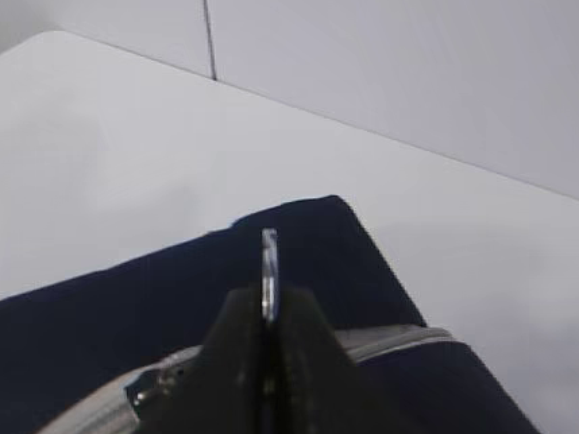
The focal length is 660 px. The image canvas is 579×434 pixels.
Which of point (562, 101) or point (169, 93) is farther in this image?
point (169, 93)

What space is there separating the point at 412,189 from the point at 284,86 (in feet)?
0.584

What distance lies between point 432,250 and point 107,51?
0.474 meters

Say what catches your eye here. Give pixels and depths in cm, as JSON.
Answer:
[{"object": "pale panelled wall", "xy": [444, 14], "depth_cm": 50.2}]

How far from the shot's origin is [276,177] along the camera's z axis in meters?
0.583

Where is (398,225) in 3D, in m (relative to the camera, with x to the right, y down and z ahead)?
(0.087, 0.007, 0.529)

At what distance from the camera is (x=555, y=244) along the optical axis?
504 millimetres

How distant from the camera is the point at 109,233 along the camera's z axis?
54.1cm

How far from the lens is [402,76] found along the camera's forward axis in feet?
1.839

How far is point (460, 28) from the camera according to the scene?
50.3cm

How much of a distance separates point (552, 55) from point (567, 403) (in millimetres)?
237

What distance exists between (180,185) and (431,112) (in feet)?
0.746

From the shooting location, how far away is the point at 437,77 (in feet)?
1.775

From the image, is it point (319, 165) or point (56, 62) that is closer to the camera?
point (319, 165)

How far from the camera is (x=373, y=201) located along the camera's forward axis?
55.1cm

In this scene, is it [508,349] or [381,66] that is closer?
[508,349]

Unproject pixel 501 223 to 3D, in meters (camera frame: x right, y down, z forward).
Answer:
(0.165, 0.004, 0.523)

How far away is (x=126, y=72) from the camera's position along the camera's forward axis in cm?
73.6
